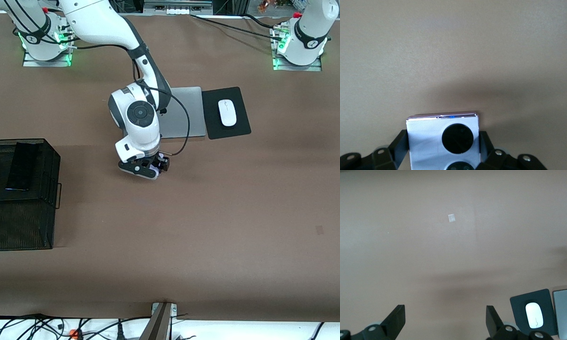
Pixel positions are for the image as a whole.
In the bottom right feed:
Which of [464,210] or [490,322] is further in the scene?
[464,210]

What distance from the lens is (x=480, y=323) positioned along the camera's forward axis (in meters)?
0.59

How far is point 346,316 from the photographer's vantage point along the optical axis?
641mm

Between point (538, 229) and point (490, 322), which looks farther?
point (538, 229)

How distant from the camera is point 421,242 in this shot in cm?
57.9

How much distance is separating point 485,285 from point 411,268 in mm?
322

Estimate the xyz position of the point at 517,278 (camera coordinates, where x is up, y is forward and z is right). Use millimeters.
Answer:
(-88, 562, 260)

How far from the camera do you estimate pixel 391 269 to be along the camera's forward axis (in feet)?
1.97

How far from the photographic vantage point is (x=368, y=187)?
57.2cm

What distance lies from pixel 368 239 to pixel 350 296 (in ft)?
0.92

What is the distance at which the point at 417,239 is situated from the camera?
579 millimetres

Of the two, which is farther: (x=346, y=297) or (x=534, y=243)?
(x=346, y=297)

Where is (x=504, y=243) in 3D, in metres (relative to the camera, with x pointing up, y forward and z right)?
(0.053, 0.553, 0.199)

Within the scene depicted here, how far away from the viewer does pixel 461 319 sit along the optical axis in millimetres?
598

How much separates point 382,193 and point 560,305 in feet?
2.85

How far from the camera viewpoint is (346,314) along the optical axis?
25.19 inches

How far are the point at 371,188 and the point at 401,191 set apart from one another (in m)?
0.13
